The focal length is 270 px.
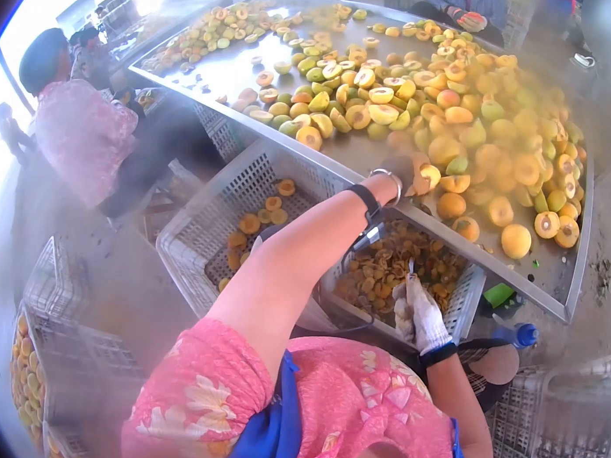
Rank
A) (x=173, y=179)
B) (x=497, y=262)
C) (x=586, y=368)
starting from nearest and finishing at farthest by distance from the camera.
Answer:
(x=497, y=262) < (x=586, y=368) < (x=173, y=179)

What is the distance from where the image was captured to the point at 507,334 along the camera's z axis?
1.915ft

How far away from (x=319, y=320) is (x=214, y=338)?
318 mm

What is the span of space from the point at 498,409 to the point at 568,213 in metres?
0.642

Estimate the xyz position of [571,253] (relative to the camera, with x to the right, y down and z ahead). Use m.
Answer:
(0.576, 0.053, 0.369)

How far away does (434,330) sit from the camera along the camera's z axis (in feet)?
1.250

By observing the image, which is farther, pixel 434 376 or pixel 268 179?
pixel 268 179

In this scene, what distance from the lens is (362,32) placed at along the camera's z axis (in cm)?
97.9

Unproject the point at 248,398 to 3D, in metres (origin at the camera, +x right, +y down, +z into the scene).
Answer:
(-0.046, 0.118, 0.161)

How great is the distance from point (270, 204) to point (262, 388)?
842 mm

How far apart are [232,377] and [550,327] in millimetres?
1068

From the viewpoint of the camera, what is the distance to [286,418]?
167mm

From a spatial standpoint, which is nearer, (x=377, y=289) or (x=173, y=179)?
(x=377, y=289)

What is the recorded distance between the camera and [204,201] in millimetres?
806

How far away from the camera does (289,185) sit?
3.322ft

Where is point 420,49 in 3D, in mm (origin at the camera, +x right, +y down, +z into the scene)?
(417, -726, 823)

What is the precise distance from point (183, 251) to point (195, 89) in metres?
0.575

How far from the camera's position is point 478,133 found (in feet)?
1.563

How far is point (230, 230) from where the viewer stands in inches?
37.95

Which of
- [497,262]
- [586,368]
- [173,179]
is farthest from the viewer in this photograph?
[173,179]

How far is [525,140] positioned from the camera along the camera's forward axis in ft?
1.355

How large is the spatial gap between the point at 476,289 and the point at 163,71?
1.489 meters
